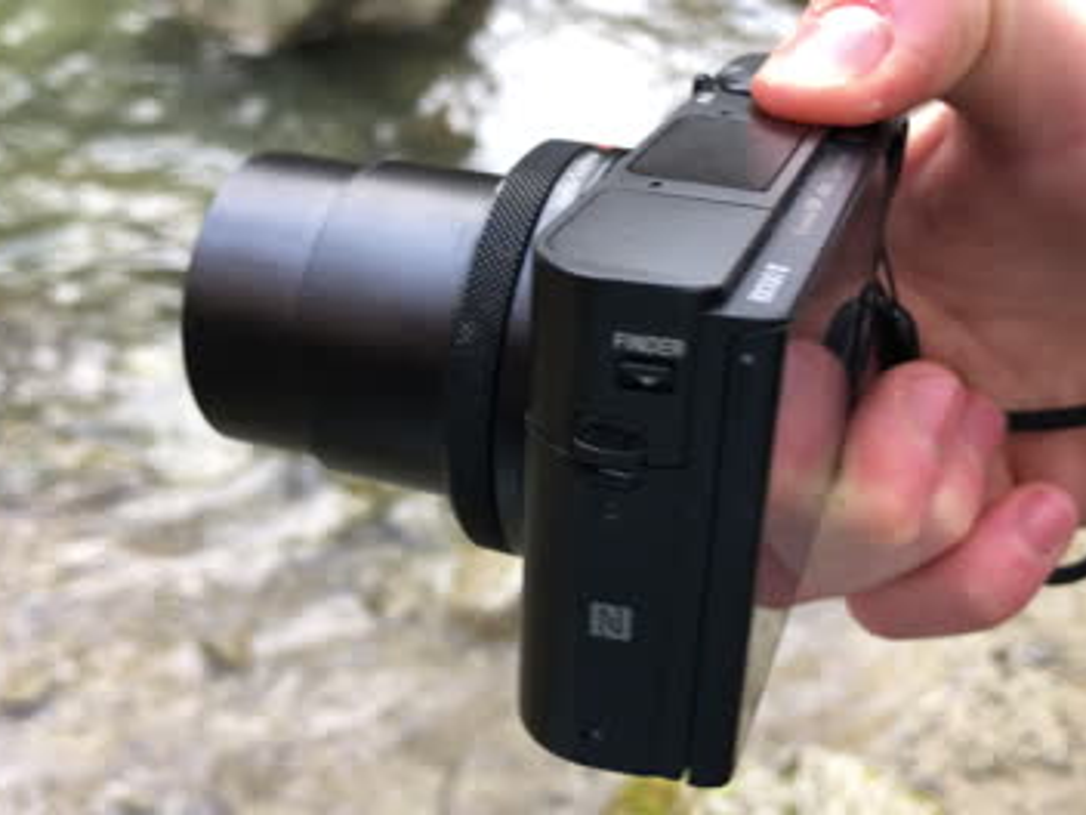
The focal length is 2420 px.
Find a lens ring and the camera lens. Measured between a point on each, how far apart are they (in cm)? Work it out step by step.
Lens ring: pixel (489, 338), depth ≈ 26.3 cm
Camera lens: pixel (374, 319), depth ≈ 27.1 cm
Difference in the image plane ≈ 1.3 cm
Depth difference = 27.1 − 26.3 = 0.8 cm
Distance = √(difference in the image plane² + depth difference²) = √(1.3² + 0.8²) = 1.5 cm
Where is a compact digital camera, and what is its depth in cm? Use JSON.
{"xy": [581, 384], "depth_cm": 22.3}
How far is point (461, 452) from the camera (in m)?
0.269
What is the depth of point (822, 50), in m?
0.272
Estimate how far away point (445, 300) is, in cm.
27.0
